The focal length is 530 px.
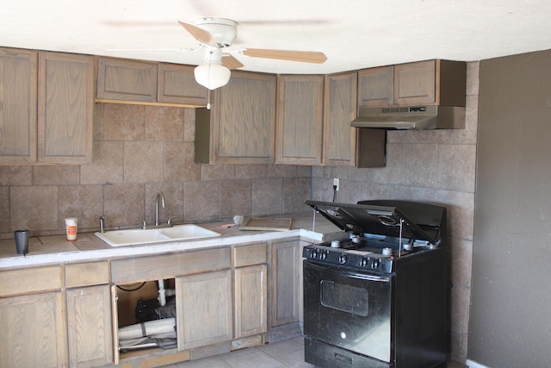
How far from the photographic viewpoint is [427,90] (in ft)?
11.3

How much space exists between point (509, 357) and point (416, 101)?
1754 millimetres

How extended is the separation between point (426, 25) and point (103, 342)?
2.62 m

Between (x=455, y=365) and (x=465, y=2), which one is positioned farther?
(x=455, y=365)

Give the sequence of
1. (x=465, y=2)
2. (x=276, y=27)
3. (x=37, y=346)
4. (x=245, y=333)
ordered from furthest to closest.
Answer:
(x=245, y=333), (x=37, y=346), (x=276, y=27), (x=465, y=2)

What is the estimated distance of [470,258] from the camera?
3570mm

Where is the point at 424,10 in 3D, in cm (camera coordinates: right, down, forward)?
(63, -73, 223)

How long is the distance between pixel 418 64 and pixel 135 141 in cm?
212

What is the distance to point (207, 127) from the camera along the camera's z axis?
159 inches

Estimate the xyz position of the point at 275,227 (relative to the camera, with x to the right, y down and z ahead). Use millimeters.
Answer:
(3, 332, 4074)

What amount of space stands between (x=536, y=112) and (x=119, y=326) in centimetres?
310

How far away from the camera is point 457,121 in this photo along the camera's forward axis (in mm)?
3529

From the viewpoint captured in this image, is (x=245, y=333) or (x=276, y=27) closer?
(x=276, y=27)

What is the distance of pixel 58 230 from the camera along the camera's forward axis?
3719 mm

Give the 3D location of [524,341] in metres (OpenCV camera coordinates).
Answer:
(1.55, 0.98, 3.29)

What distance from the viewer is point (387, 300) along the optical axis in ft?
10.2

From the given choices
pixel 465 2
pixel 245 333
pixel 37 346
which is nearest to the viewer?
pixel 465 2

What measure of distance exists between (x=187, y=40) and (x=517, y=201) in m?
2.22

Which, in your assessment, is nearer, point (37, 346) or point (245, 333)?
point (37, 346)

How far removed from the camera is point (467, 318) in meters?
3.61

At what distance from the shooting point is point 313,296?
3514 mm

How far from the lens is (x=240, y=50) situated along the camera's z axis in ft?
7.59

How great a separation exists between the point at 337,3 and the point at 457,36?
35.9 inches
